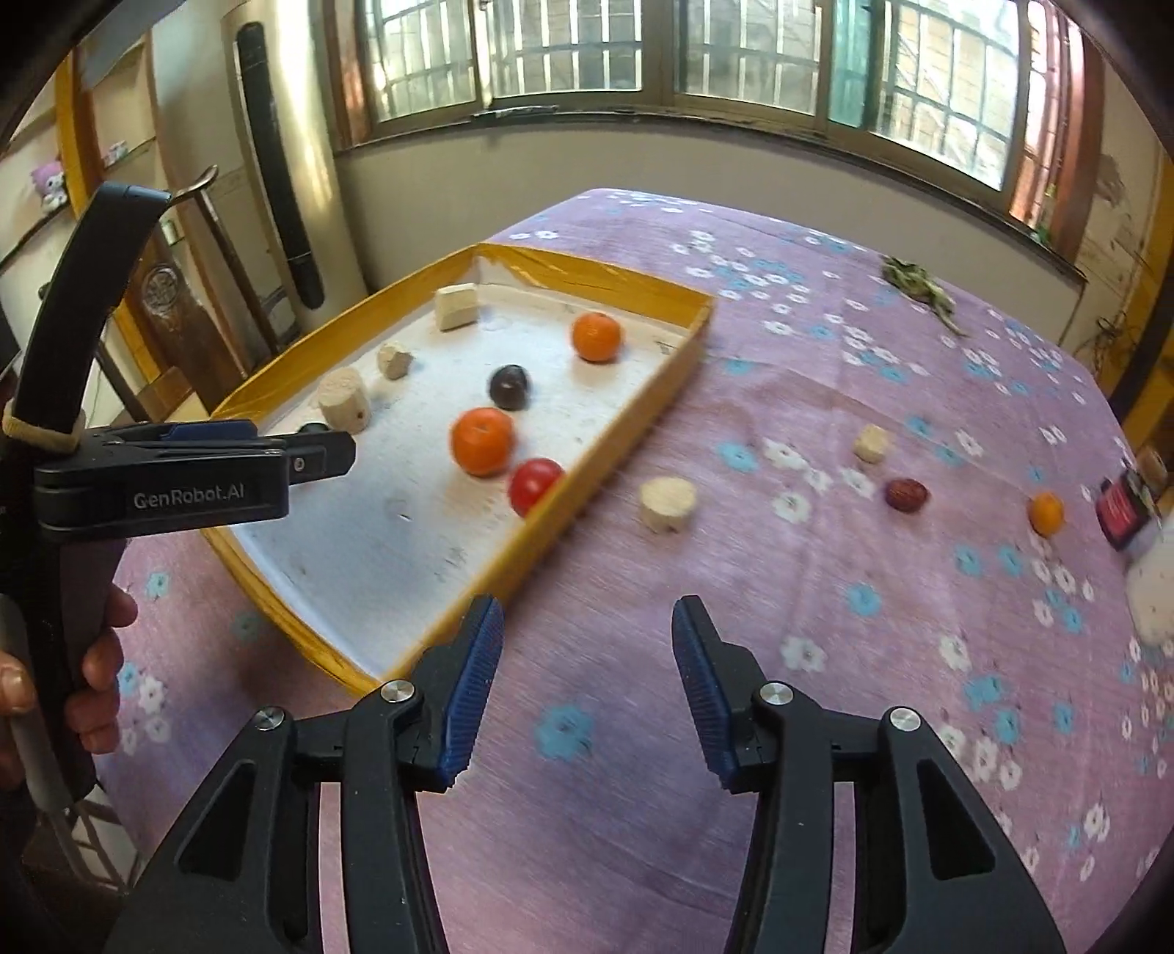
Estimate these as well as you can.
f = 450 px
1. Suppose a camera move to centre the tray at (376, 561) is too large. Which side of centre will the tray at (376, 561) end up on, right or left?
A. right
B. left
A. right
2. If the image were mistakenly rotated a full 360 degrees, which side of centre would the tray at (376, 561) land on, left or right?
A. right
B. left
B. left
